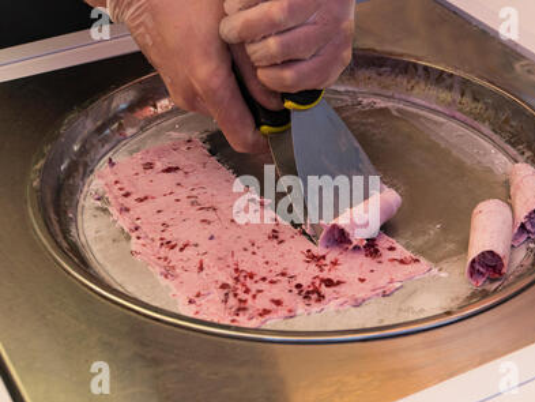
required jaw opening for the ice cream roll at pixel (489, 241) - 2.9 cm
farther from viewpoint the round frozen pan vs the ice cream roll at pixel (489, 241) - The round frozen pan
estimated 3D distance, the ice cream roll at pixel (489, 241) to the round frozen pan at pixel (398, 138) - 18.3 cm
